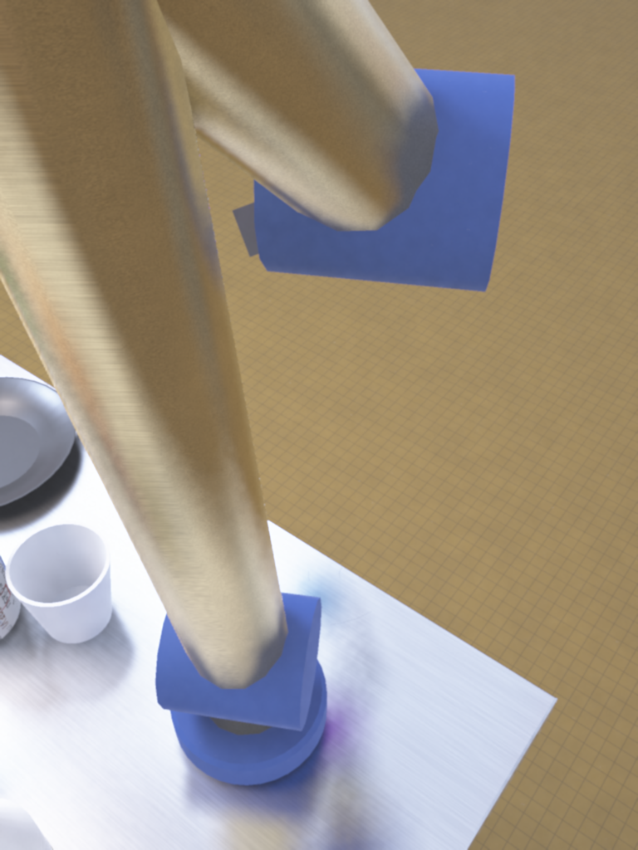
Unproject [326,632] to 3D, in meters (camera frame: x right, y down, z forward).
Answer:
(0.007, 0.188, 0.785)

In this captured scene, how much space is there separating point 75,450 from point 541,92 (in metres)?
2.923

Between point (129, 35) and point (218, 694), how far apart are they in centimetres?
50.0

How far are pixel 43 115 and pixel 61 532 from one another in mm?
607

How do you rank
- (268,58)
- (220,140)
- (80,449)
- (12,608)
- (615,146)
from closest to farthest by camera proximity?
(268,58) < (220,140) < (12,608) < (80,449) < (615,146)

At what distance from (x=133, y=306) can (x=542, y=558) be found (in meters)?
1.678

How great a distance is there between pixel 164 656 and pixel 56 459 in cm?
35.2

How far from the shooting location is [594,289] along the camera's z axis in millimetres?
2474

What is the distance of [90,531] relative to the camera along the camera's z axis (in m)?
0.767

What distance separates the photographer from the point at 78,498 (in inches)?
35.23

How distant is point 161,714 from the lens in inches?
28.86

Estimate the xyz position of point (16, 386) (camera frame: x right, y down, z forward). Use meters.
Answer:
(-0.342, -0.044, 0.982)

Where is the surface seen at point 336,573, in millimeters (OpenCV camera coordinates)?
(17, 142, 829)

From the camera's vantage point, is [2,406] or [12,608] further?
[2,406]

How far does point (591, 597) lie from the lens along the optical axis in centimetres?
177.2

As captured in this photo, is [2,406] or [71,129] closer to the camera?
[71,129]

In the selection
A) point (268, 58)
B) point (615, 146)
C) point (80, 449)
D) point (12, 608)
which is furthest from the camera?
point (615, 146)

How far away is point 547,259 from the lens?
8.445 feet

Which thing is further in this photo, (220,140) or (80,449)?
(80,449)

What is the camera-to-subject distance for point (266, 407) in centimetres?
215.5

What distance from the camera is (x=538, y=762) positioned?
1539 mm

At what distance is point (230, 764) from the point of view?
26.33 inches

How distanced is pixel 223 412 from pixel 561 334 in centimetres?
211.2
